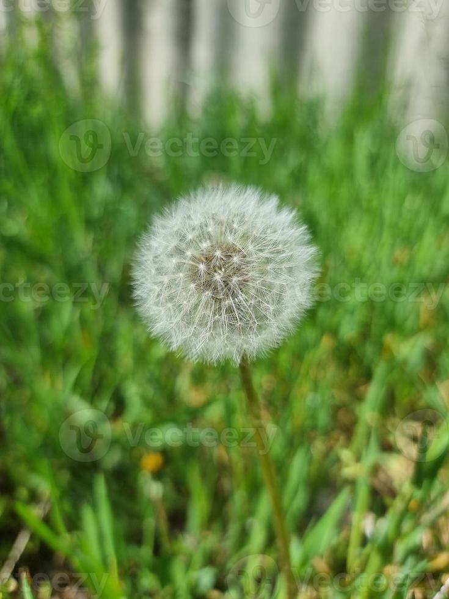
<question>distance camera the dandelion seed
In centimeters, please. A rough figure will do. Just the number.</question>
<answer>20</answer>
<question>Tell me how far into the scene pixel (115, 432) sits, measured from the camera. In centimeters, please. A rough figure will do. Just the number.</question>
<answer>28</answer>
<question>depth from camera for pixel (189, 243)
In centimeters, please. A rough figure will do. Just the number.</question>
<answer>21</answer>
